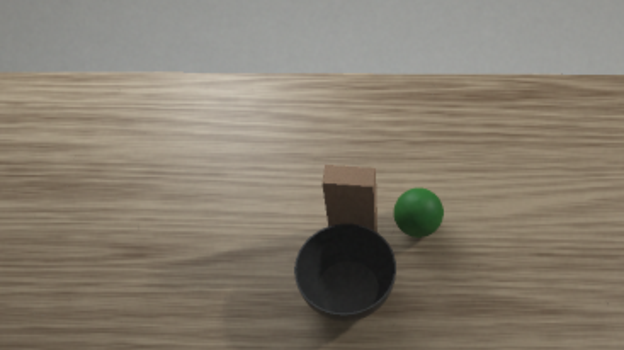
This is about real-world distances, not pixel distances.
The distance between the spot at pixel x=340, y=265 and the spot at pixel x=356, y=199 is 117 mm.
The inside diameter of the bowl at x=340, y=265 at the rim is 121 mm.
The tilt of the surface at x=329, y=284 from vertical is 89°.
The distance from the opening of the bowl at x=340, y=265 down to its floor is 61 mm.
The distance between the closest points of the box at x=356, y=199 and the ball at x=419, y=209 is 22 mm.
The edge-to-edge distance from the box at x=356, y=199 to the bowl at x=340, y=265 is 7 mm.
